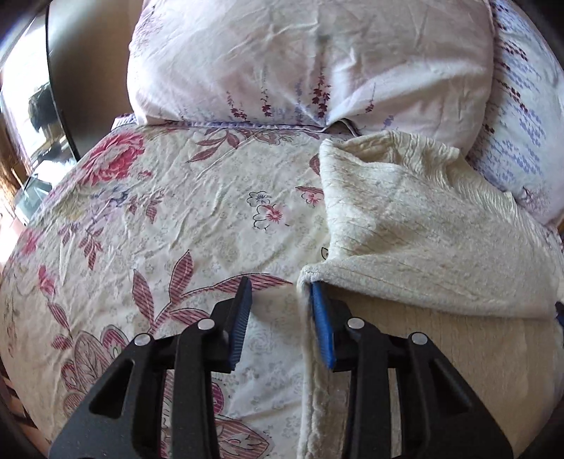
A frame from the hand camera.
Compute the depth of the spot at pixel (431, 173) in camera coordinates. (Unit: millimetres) Looks like 209 mm.
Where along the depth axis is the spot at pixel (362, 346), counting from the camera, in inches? It's roughly 2.4 in from the lens.
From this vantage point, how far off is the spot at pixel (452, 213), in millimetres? Looks like 148 mm.
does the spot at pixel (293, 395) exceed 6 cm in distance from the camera Yes
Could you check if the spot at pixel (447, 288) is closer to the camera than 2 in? No
